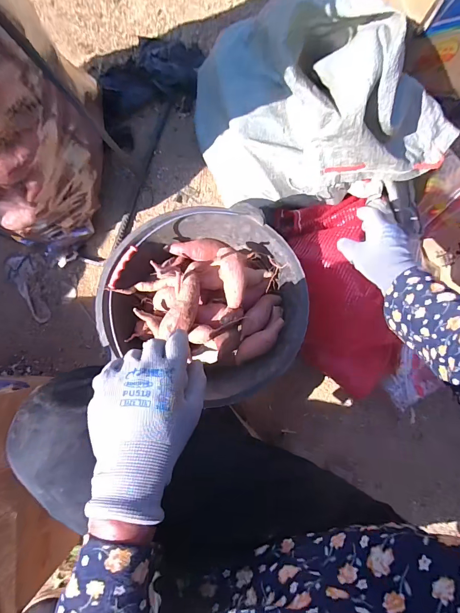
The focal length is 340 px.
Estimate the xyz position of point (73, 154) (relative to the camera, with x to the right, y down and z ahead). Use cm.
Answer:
(-25.5, -24.7, 55.1)

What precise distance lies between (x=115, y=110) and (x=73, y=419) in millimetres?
644

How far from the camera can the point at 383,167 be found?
52.7 cm

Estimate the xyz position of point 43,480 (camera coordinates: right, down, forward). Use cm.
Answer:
(-14.9, 13.8, 26.9)

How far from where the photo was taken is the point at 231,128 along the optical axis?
591 millimetres

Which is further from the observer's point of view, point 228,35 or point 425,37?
point 228,35

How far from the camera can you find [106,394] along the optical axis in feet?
0.895

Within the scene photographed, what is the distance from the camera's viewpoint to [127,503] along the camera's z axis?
0.237 metres

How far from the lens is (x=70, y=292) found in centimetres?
69.7

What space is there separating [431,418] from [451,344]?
0.425 m

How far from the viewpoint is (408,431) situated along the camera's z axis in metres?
0.662

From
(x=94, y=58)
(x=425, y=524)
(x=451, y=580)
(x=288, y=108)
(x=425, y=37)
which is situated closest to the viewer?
(x=451, y=580)

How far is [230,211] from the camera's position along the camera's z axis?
20.70 inches

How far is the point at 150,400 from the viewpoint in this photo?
0.263 metres

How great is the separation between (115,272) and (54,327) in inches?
10.30

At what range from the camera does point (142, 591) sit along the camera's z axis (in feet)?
0.753

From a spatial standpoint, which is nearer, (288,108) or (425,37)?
(425,37)

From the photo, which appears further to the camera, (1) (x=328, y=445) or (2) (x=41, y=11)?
(2) (x=41, y=11)

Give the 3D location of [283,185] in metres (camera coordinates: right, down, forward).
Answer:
(0.094, -0.215, 0.599)

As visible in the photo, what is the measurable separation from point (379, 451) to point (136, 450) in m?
0.574

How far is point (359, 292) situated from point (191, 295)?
255mm

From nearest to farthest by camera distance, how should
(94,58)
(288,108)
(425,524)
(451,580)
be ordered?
(451,580) < (288,108) < (425,524) < (94,58)

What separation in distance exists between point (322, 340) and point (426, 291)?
248mm
